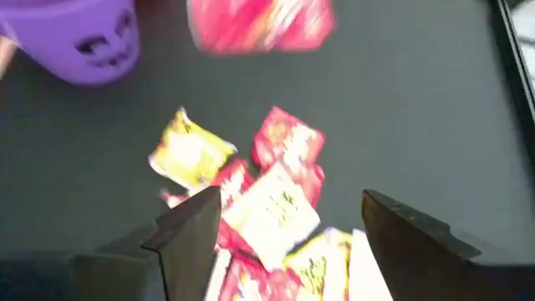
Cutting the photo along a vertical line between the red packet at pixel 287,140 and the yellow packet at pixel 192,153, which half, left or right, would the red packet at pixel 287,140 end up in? right
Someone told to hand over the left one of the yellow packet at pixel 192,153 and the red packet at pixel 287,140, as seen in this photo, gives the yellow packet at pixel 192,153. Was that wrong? no
